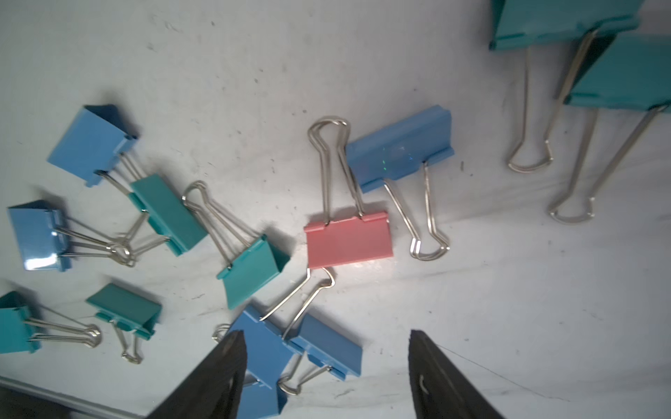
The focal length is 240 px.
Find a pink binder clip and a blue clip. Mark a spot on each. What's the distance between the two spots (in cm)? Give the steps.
Pink binder clip: pixel (350, 240), depth ≈ 13.9 cm
Blue clip: pixel (96, 138), depth ≈ 14.3 cm
Difference across the image ≈ 16.5 cm
Depth difference = 14.3 − 13.9 = 0.4 cm
Distance = √(difference across the image² + depth difference²) = √(16.5² + 0.4²) = 16.5 cm
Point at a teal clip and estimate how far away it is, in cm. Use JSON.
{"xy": [250, 271], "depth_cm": 15.5}
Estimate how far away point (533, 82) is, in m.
0.110
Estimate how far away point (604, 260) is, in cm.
12.8
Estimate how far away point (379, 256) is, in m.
0.136
